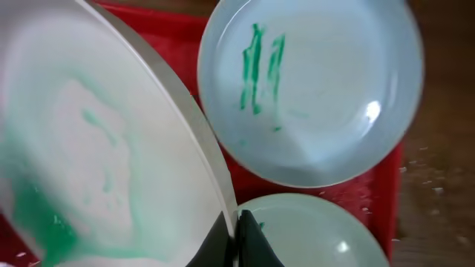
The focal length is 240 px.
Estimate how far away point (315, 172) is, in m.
0.210
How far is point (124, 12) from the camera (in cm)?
19.6
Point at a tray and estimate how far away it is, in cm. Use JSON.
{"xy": [171, 30], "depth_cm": 20.8}
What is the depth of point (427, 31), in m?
0.243
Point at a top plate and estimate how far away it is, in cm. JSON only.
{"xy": [310, 62], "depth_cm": 21.2}
